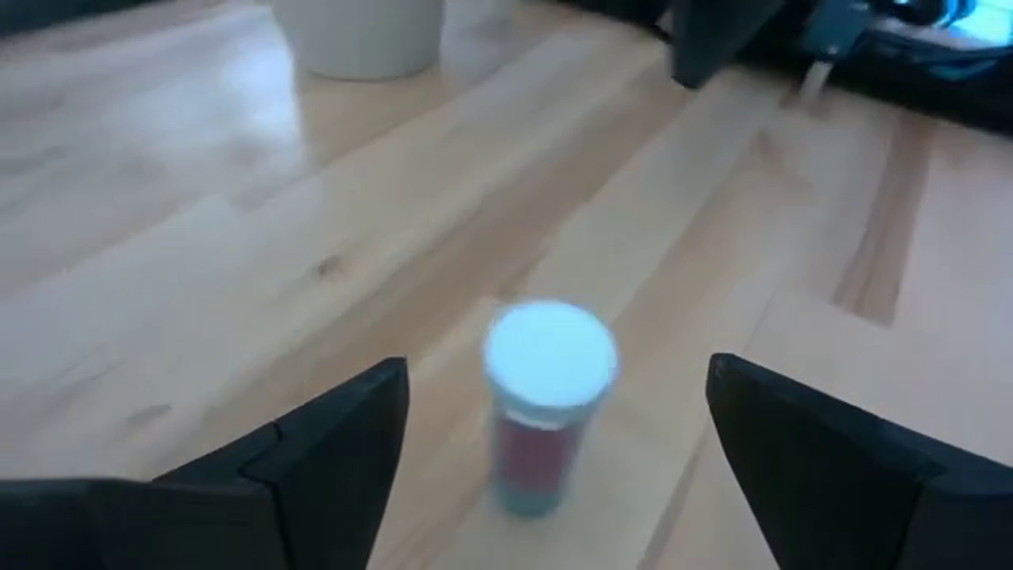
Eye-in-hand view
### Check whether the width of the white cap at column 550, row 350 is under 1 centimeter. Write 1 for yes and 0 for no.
0

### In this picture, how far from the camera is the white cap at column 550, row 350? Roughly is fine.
Approx. 10 centimeters

